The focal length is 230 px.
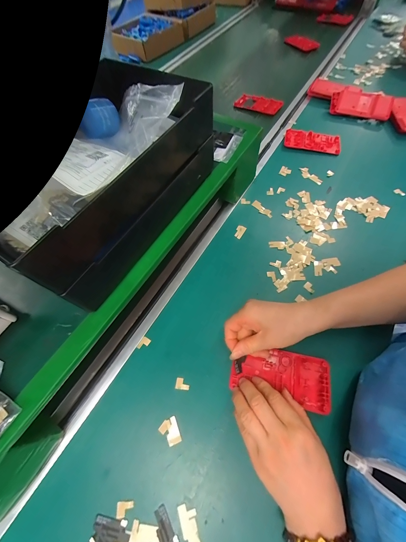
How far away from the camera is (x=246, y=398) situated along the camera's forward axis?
0.871 ft

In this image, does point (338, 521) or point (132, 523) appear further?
point (132, 523)

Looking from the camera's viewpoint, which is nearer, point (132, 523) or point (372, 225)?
point (132, 523)

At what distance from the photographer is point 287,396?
0.275 metres

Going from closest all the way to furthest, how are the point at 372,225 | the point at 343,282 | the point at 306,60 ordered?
1. the point at 343,282
2. the point at 372,225
3. the point at 306,60

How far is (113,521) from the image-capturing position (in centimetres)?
25.6

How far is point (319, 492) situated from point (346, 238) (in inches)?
13.73

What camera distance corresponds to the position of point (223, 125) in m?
0.375

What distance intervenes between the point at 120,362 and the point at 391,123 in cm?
75.4

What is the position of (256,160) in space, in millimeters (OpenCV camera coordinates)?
(103, -213, 422)

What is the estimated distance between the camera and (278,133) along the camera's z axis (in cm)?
52.0

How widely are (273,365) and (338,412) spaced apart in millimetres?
89

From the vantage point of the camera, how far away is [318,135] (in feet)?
1.638

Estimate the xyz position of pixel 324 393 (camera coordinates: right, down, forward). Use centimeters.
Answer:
(15.0, 14.9, 28.4)

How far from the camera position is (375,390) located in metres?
0.238

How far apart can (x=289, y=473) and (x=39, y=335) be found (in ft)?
0.940

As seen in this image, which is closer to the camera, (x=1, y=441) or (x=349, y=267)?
(x=1, y=441)

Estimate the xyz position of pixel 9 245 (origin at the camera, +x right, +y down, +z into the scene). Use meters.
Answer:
(-0.167, -0.023, 0.199)

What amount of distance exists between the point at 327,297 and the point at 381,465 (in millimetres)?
158

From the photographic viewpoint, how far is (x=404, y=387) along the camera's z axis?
0.689 ft

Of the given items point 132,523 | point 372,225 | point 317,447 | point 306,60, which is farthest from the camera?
point 306,60

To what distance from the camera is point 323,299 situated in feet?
0.935

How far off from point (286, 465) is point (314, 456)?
29mm
